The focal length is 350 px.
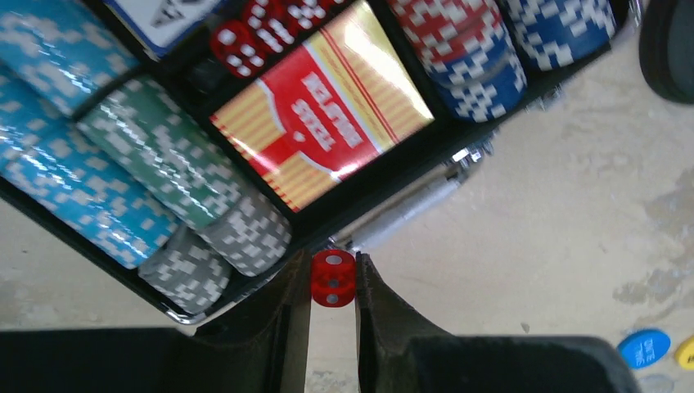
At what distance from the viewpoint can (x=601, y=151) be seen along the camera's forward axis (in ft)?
0.764

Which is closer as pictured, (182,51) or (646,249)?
(182,51)

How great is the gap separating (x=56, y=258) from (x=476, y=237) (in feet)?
0.921

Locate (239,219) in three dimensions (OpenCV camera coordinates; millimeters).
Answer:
(-56, 10, 175)

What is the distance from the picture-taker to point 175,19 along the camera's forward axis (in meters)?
0.148

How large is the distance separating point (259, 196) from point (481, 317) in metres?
0.213

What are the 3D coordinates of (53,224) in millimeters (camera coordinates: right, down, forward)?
(-150, 13, 174)

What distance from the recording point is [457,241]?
253 mm

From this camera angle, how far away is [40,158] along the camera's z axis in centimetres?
14.9

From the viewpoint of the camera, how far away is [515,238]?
258 millimetres

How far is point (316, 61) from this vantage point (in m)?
0.162

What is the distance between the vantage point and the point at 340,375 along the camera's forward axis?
4.8 cm

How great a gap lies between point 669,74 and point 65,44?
0.299 metres

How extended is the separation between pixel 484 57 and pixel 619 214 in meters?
0.192

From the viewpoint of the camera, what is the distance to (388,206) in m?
0.230

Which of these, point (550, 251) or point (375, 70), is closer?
point (375, 70)

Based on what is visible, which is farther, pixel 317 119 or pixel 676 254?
pixel 676 254

